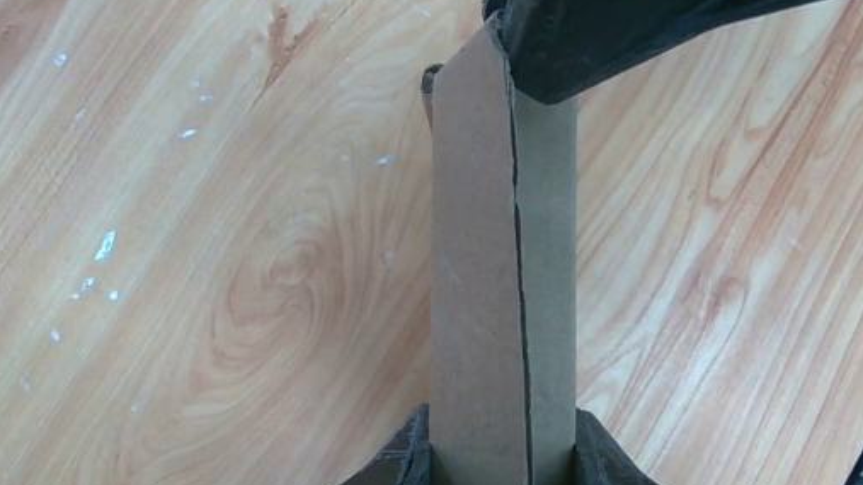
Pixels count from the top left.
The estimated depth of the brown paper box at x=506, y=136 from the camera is 11 cm.
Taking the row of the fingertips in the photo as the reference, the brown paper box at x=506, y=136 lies above it.
